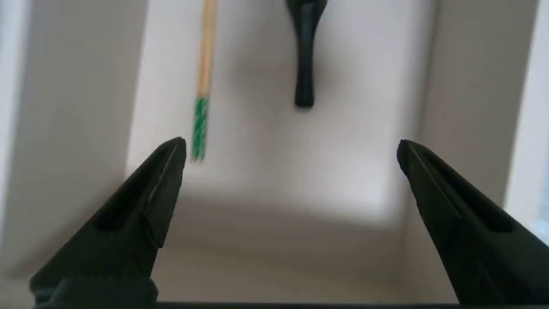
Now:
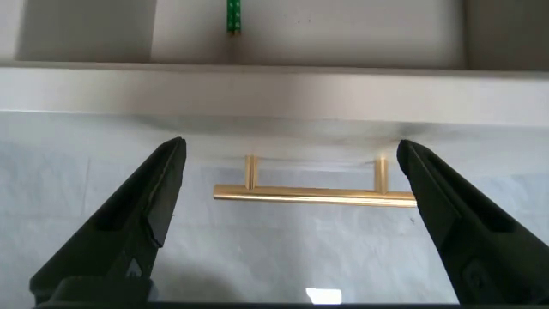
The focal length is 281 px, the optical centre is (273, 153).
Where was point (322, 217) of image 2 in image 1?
hidden
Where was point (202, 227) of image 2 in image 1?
hidden
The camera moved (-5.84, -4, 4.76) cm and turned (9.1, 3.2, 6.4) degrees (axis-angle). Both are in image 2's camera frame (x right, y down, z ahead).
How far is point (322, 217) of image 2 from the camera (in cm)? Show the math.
In image 1: hidden, so can't triangulate
Depth by eye ≈ 61.9 cm
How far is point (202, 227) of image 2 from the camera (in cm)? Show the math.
In image 1: hidden, so can't triangulate
Depth by eye ≈ 63.0 cm
